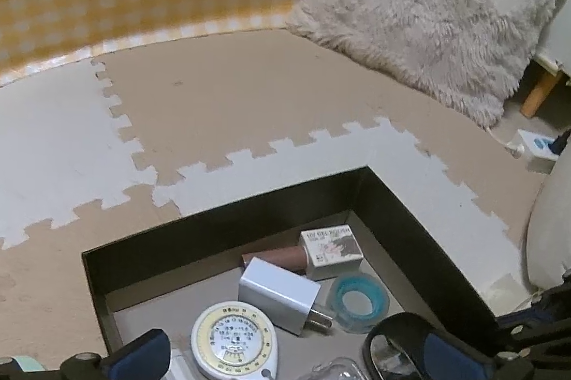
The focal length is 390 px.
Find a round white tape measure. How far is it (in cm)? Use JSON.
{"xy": [233, 335], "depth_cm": 22.1}
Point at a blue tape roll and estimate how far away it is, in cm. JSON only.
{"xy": [365, 284], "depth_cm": 27.3}
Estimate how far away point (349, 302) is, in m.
0.270
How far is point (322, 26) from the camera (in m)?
0.526
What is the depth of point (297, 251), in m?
0.268
